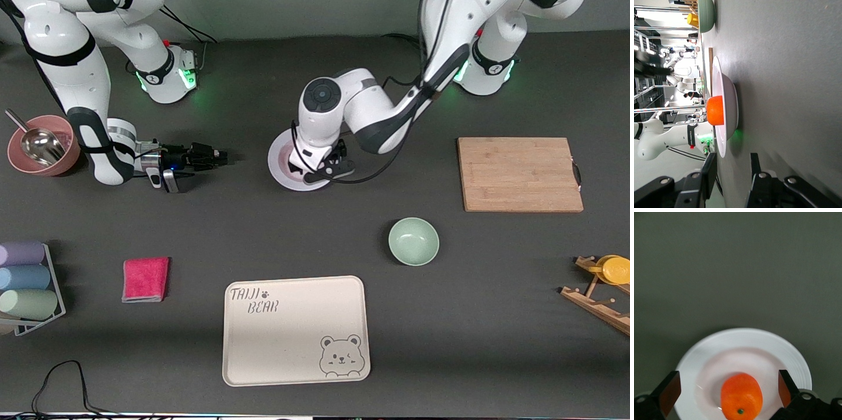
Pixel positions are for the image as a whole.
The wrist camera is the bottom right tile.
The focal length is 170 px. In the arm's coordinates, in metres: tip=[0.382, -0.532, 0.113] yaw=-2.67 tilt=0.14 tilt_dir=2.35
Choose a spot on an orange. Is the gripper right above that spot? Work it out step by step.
Orange: pixel (741, 395)
Going straight down, the gripper lands at: (731, 346)
Offset right in the picture ≈ 0.014 m
Offset up in the picture ≈ -0.065 m
Picture right, in the arm's axes = (cos(yaw), sin(yaw)) = (cos(-2.67), sin(-2.67)) = (-0.891, -0.454)
Picture up, in the arm's axes = (-sin(yaw), cos(yaw)) = (0.454, -0.891)
Move = offset right · picture right + offset up · picture up = 0.014 · (-0.891, -0.454) + (-0.065) · (0.454, -0.891) = (-0.042, 0.052) m
Target = tip + move = (0.382, -0.532) + (-0.042, 0.052) = (0.340, -0.480) m
Length of the move = √((-0.042)² + 0.052²) = 0.067 m
Lined up (within 0.02 m)? 0.067 ≥ 0.02, so no
